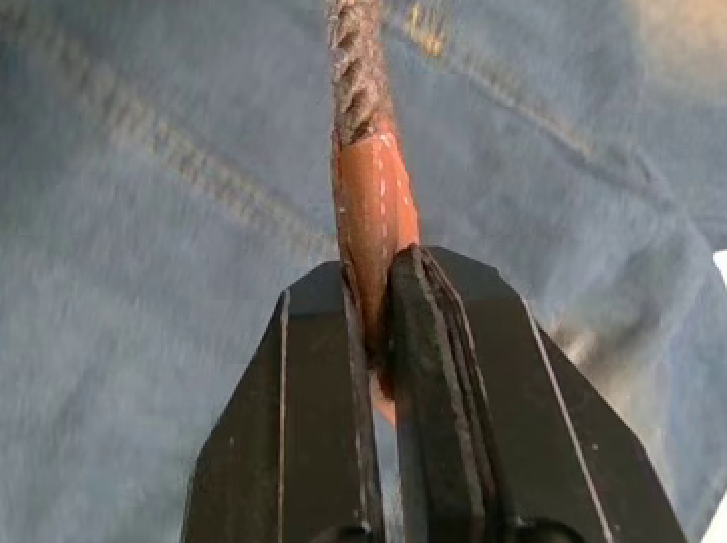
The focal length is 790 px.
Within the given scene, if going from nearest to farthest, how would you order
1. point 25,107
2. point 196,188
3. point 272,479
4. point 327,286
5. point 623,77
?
point 272,479 → point 327,286 → point 25,107 → point 196,188 → point 623,77

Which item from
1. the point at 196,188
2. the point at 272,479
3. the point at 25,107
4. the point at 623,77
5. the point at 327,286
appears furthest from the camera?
the point at 623,77

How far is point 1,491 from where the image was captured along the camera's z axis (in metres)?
0.190

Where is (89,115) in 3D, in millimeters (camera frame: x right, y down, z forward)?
(-69, -39, 194)

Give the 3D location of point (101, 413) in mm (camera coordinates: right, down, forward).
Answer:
(-67, 36, 205)

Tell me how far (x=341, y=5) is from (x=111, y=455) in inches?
5.83

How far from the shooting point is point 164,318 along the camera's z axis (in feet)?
0.703

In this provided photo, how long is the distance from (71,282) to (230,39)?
0.079 m

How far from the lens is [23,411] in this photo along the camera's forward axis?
191 millimetres

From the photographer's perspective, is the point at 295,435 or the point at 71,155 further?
the point at 71,155

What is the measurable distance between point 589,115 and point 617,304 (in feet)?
0.254

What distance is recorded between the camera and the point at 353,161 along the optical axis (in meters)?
0.092

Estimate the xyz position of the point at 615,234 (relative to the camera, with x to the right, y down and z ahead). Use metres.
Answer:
(0.097, -0.015, 0.309)

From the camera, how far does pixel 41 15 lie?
0.598 ft

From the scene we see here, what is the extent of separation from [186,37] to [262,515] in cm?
17.3

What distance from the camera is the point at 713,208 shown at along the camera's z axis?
1.303 feet

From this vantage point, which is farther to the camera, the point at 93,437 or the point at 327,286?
the point at 93,437

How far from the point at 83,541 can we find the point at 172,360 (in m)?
0.050

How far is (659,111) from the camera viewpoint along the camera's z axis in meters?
0.363

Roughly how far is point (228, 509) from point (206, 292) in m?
0.163

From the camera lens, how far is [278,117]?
0.758 ft

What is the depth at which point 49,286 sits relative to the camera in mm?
193

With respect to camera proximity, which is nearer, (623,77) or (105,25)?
(105,25)
